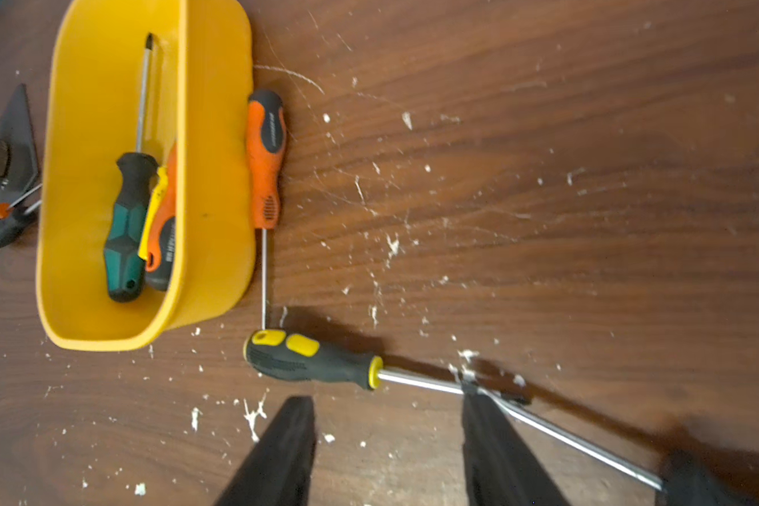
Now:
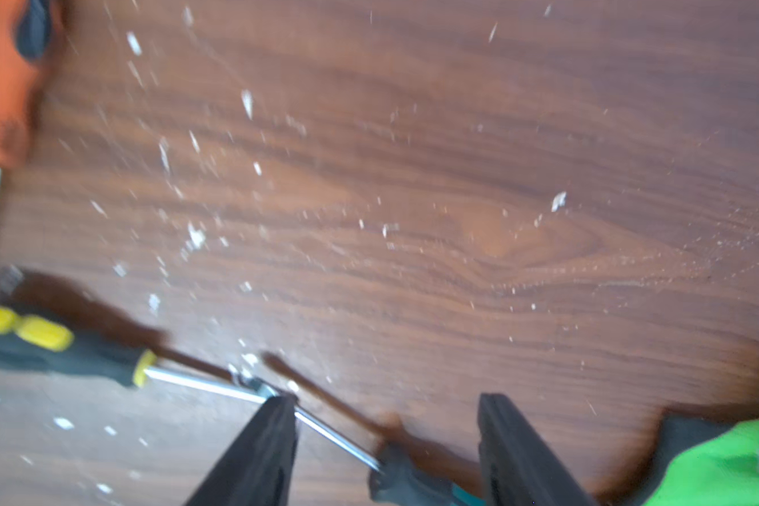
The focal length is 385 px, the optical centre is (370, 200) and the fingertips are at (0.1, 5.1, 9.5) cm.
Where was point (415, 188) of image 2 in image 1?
[589, 121]
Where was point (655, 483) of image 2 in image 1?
out of view
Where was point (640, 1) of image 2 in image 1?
out of view
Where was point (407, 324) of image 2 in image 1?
[640, 279]
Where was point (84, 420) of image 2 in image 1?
[343, 435]
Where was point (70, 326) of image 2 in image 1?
[318, 339]
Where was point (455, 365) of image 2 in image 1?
[742, 323]
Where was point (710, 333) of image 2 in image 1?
out of view
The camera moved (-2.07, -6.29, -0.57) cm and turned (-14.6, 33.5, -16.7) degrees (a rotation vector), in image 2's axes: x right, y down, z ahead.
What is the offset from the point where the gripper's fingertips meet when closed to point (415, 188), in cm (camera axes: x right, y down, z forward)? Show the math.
Same point in image 1: (589, 121)
Lens distortion: small
Corrected for the turn = (589, 121) rotated by (14.6, -33.5, 16.7) degrees = (377, 62)
Shift in y = 62 - 188 = -126 px
Pixels from centre = 62 - 200 = -138 px
Depth = (focal length × move down - pixels from centre × move ahead) / shift = (385 × (-6.29) - (-138) × (-0.57)) / (-126) = (-2421.65 - 78.66) / (-126) = -2500.31 / (-126) = 19.8 cm
Right of the camera = (x - centre x) × depth / focal length = (415 - 370) × 19.8 / 385 = 2.3 cm
Down from the camera = (y - centre y) × depth / focal length = (188 - 200) × 19.8 / 385 = -0.6 cm
Offset = (right, down, depth) - fingertips = (2.3, -0.6, 19.8) - (0.1, 5.1, 9.5) = (2.2, -5.7, 10.3) cm
Between the fingers? no
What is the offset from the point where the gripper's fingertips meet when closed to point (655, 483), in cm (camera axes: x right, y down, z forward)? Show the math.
Same point in image 1: out of view, so can't triangulate
Depth by eye ≈ 20.6 cm
Right of the camera ≈ 15.2 cm
Down from the camera ≈ 14.2 cm
Offset = (right, down, depth) - fingertips = (15.2, 14.2, 20.6) - (0.1, 5.1, 9.5) = (15.1, 9.1, 11.1) cm
Between the fingers? no
